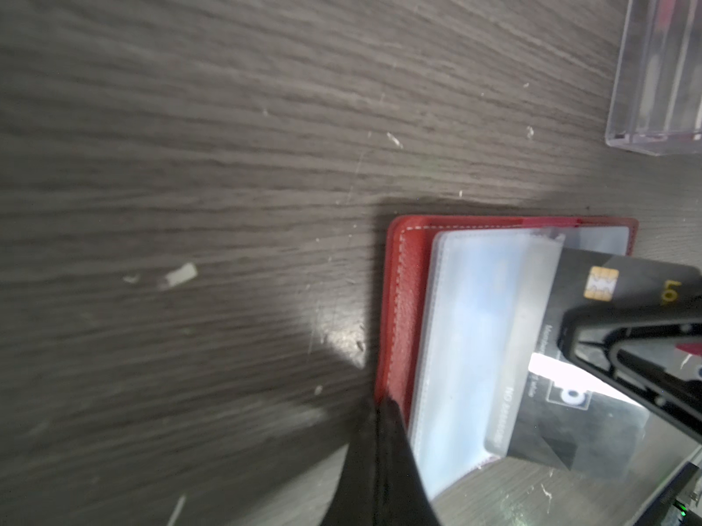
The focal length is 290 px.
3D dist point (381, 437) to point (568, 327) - 76mm
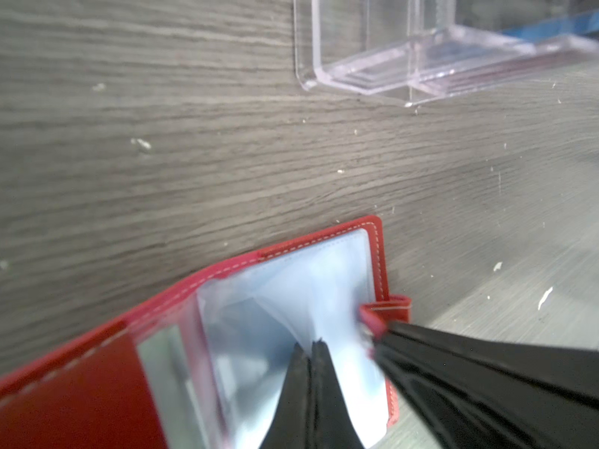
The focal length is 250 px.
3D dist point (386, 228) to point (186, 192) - 89mm
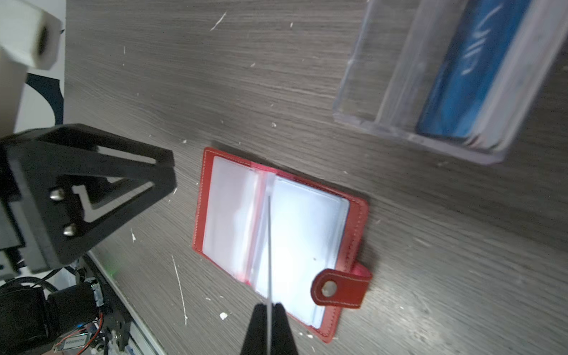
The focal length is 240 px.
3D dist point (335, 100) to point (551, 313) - 150mm
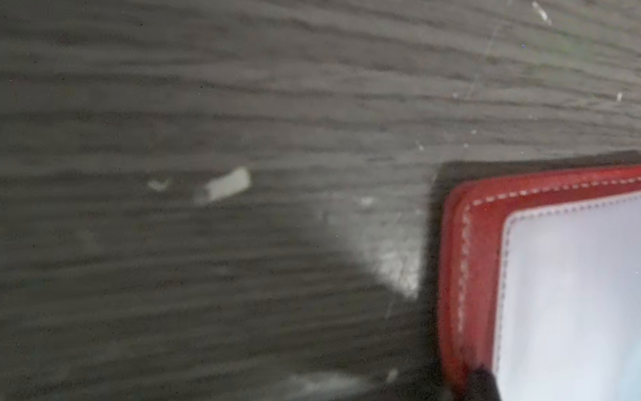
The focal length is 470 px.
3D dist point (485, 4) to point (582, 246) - 55mm
